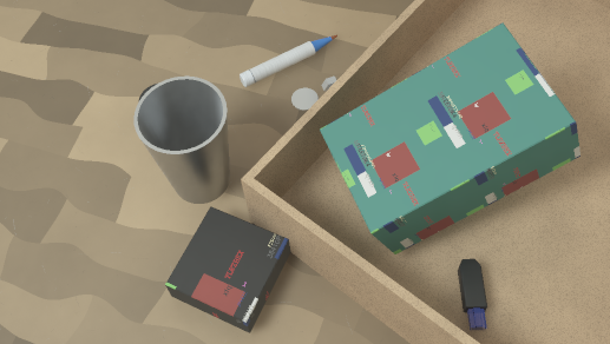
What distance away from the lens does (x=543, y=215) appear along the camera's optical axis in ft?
2.019

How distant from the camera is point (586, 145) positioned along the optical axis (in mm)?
646

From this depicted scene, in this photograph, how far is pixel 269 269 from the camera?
22.57 inches

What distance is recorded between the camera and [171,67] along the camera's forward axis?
71.2 cm

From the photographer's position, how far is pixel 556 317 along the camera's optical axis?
0.573 meters

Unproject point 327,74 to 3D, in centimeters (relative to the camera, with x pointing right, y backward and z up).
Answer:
(2.2, -70.0, 9.5)

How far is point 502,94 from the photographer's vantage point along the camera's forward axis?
0.526 m

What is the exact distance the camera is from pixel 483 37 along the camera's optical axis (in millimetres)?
546

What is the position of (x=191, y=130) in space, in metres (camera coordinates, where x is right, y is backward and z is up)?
(-0.099, -0.627, 0.037)

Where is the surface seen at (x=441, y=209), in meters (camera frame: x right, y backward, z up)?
(0.100, -0.543, -0.027)

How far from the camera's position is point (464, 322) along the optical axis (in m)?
0.574

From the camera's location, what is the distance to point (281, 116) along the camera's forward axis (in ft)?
2.226
